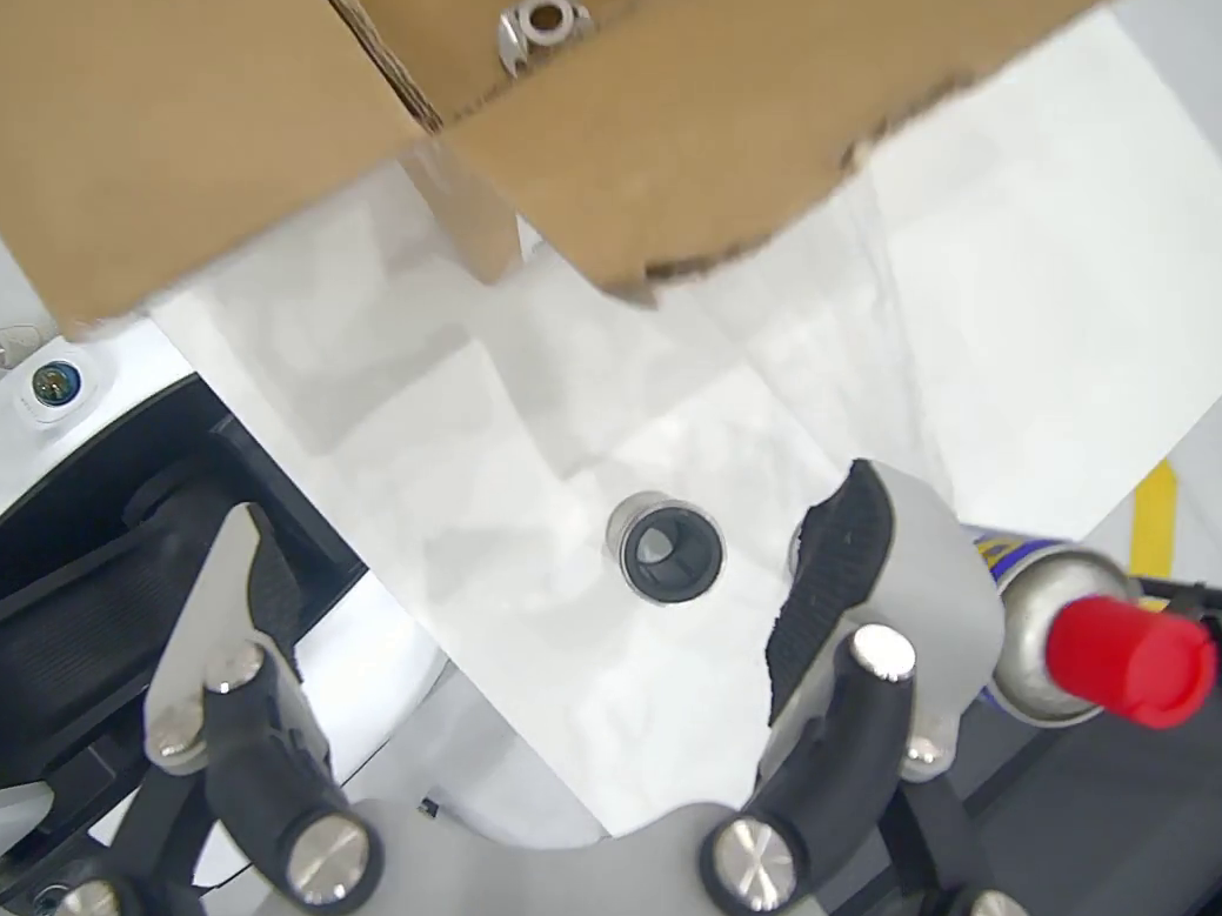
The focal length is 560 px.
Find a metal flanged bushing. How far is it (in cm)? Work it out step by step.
Pixel: (543, 20)
Endpoints: (499, 50), (575, 1)
Apparent size = sqrt((575 - 499)^2 + (50 - 1)^2) = 90 px
True size ≈ 4.9 cm
Depth = focal length * true size / apparent size = 560 * 4.9 / 90 = 30.5 cm
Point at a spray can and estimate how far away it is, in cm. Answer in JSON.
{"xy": [1082, 650], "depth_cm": 15.9}
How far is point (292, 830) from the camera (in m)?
0.06
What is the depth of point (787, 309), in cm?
33.6
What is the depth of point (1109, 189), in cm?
32.9
